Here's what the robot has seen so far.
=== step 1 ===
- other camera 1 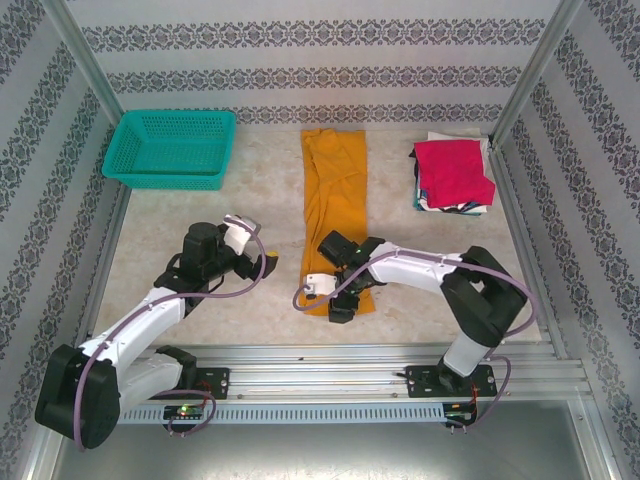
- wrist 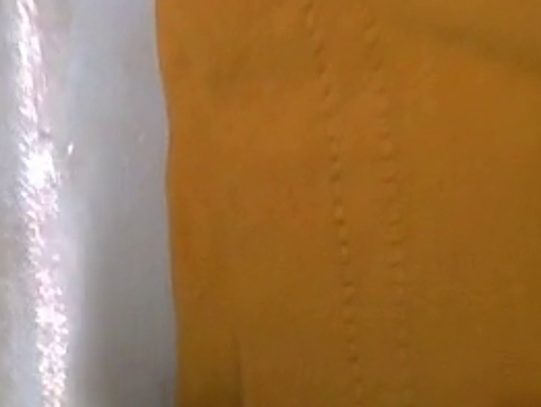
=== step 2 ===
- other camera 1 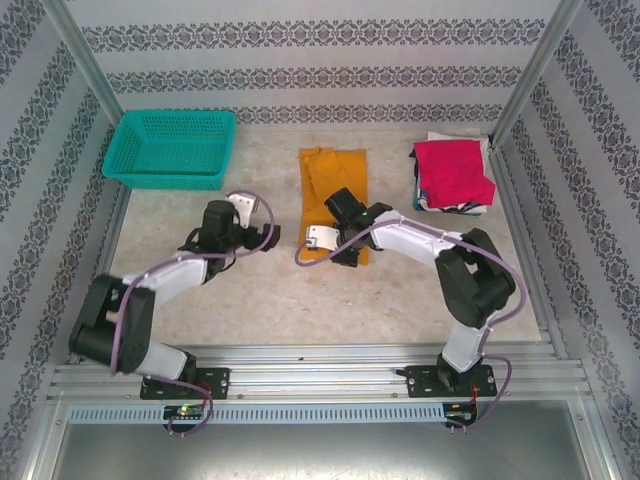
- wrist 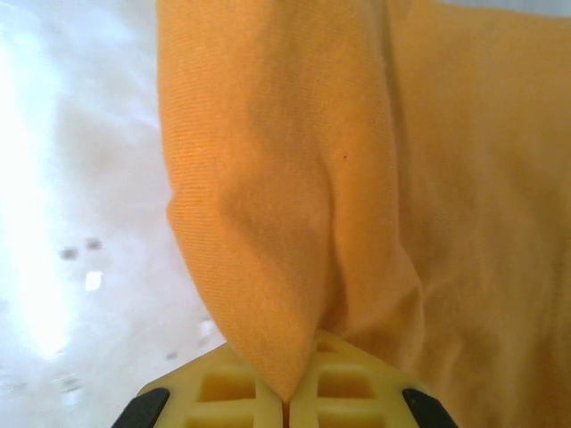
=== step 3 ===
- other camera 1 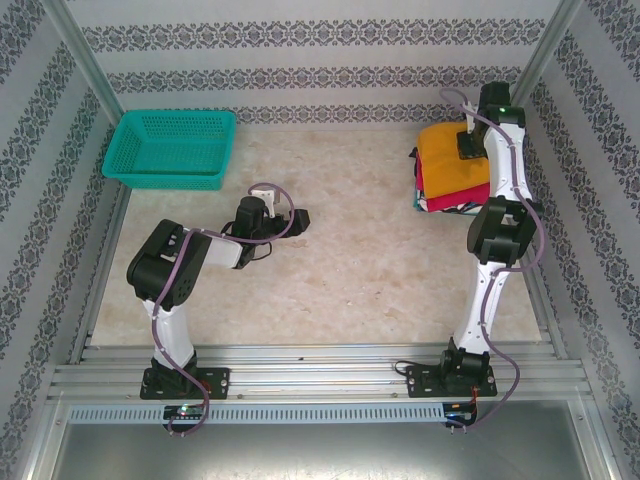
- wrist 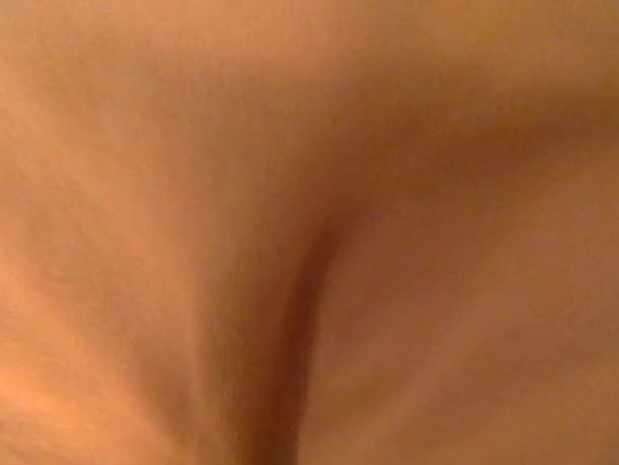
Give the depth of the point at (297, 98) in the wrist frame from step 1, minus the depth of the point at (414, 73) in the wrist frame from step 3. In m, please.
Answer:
-0.030 metres
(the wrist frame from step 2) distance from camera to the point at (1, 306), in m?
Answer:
0.120 metres
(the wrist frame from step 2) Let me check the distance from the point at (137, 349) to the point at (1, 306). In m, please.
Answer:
0.048 metres
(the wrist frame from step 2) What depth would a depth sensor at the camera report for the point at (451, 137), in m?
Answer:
0.148 metres
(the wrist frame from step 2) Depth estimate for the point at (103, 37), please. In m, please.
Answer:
0.114 metres
